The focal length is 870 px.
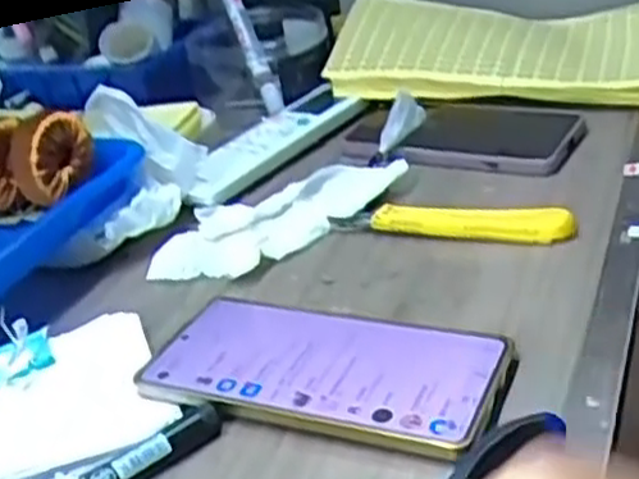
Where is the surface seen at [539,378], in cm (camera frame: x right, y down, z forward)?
(10.4, 6.5, 40.8)

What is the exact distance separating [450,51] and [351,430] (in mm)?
389

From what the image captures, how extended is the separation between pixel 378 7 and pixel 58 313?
36.7 cm

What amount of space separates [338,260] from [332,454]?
15.2 centimetres

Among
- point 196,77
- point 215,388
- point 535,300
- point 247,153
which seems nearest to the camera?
point 215,388

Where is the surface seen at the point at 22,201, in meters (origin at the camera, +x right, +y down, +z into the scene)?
(-0.182, -0.023, 0.536)

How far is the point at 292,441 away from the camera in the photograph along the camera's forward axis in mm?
374

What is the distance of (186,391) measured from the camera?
0.394 metres

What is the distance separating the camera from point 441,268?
47.5 centimetres

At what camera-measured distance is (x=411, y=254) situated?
490mm

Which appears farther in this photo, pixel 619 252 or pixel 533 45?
pixel 533 45

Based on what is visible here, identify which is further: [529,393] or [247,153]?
[247,153]

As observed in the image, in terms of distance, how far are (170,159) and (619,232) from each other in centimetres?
27.4

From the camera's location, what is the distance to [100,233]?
1.720 ft

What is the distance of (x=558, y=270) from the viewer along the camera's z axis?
46.4 cm

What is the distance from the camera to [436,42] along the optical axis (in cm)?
66.8

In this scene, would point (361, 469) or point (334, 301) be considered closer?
point (361, 469)

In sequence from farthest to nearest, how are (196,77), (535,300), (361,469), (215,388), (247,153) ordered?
(196,77) → (247,153) → (535,300) → (215,388) → (361,469)

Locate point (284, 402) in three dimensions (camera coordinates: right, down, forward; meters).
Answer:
(-0.015, 0.071, 0.377)

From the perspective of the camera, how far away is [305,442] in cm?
37.1

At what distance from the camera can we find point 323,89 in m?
0.689

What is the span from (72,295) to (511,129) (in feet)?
1.100

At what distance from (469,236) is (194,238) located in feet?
0.541
